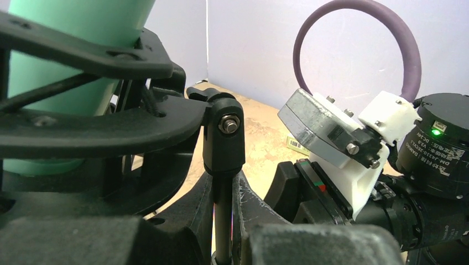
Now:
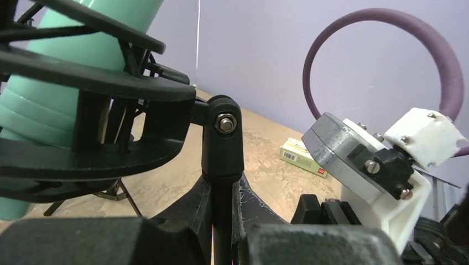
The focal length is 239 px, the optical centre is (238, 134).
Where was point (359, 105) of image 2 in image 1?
[368, 90]
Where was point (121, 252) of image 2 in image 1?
on the gripper
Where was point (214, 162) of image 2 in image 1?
moved
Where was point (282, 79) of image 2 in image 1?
[289, 68]
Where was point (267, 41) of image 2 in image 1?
[273, 30]
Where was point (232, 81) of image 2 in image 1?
[241, 73]
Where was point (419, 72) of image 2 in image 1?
[431, 51]
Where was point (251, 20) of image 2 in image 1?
[256, 10]
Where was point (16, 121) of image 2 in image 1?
out of view
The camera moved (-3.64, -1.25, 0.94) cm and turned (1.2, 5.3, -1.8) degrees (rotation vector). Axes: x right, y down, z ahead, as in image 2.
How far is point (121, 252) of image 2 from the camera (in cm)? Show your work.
Same point in image 1: it moves with the camera, so can't triangulate
Depth by eye ≈ 3.0 cm
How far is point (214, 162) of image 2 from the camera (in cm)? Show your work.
Same point in image 1: it moved, so can't triangulate
Depth by eye ≈ 10.6 cm
